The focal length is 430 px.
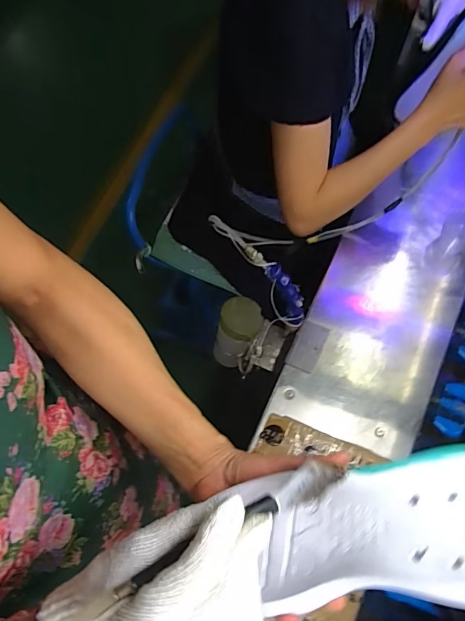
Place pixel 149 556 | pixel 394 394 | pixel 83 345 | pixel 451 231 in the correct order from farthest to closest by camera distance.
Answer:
pixel 451 231 > pixel 394 394 > pixel 83 345 > pixel 149 556

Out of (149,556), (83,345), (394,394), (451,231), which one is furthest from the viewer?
(451,231)

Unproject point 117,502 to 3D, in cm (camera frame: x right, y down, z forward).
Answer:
(-11.4, 19.1, 38.8)

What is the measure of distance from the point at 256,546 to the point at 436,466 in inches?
4.82

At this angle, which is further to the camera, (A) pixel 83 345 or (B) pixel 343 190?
(B) pixel 343 190

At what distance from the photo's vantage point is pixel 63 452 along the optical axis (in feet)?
1.12

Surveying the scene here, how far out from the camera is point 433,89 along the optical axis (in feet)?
2.36

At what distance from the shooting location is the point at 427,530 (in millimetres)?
229

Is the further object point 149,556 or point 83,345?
point 83,345

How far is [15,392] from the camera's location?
253mm

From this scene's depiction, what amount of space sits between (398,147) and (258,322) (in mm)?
325

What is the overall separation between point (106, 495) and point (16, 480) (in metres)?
0.14

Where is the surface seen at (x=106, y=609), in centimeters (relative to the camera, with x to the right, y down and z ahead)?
(-6.8, 15.9, 19.5)

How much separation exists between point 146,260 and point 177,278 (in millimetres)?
229

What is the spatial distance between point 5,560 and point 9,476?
0.07 meters

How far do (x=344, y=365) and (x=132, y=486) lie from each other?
40.2 cm

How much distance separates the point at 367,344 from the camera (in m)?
0.71

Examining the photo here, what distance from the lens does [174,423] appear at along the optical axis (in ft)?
1.15

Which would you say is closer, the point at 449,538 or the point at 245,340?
the point at 449,538

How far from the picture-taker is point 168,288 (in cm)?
127.9

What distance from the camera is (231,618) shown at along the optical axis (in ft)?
0.67

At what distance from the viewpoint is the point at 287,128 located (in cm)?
67.0

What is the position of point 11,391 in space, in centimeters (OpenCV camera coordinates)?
(-12.9, 5.1, 25.0)
